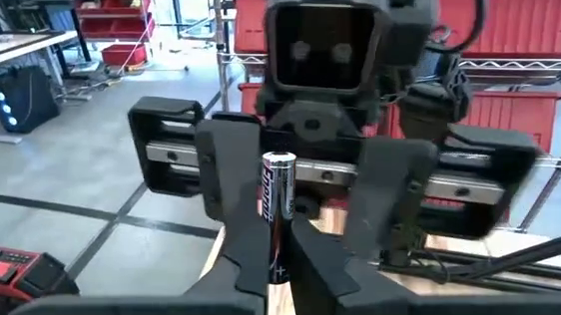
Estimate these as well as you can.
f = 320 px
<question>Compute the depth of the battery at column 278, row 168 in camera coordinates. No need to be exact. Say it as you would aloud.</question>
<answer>Ten centimetres</answer>
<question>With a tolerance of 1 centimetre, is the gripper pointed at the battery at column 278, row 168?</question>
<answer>No</answer>
